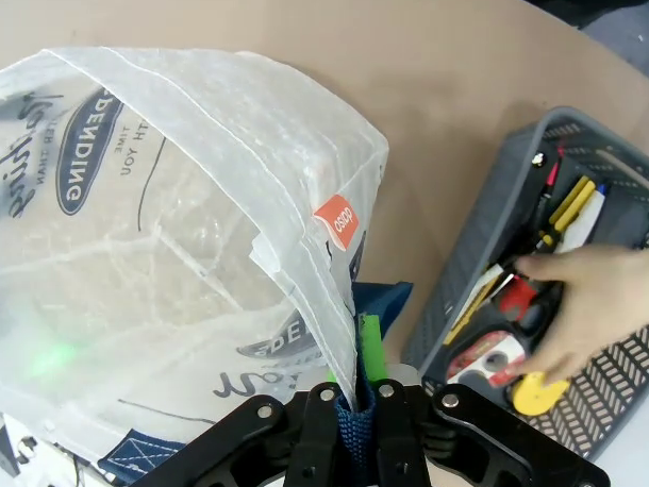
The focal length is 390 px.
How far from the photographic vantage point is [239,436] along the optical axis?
0.09 metres

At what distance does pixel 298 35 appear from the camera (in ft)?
1.13

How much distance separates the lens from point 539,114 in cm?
32.7

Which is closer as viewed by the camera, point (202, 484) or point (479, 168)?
point (202, 484)

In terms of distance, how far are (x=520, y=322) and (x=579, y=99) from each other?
237 mm

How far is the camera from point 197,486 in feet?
0.23

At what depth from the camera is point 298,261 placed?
0.11m

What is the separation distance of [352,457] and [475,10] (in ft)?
1.29

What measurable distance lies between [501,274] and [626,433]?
1.055 feet

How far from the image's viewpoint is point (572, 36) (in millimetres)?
306

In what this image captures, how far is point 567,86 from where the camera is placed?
318mm

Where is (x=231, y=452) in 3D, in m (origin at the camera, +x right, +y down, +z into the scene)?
(-0.022, 0.050, 0.082)

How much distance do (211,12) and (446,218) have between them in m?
0.33

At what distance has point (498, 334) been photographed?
0.33m

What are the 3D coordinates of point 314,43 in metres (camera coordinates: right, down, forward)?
(-0.010, -0.196, 0.343)

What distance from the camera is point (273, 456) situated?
93 millimetres

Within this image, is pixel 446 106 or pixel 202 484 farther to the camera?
pixel 446 106

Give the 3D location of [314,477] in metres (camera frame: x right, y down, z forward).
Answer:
(-0.002, 0.049, 0.071)

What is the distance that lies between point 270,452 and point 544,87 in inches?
15.38

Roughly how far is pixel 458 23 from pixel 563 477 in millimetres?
382
